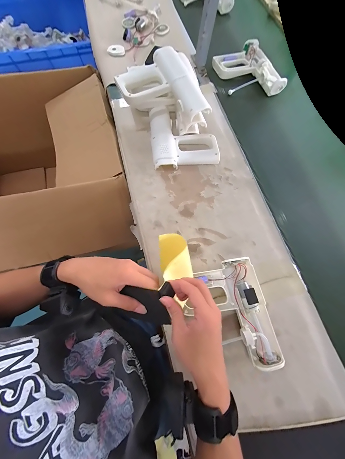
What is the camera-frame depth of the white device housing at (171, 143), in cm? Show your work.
Edge pixels: (150, 139), (216, 139)
Real size across the line of sight ≈ 18.9 cm
Size in the image = 216 - 150 = 66 px
Focal length ≈ 180 px
Distance from the camera = focal length · real size / size in the image = 180 · 18.9 / 66 = 51.5 cm
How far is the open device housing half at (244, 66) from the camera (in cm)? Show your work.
Edge pixels: (244, 43), (281, 92)
Real size across the line of sight ≈ 20.9 cm
Size in the image = √((281 - 244)² + (92 - 43)²) = 61 px
Distance from the camera = focal length · real size / size in the image = 180 · 20.9 / 61 = 61.7 cm
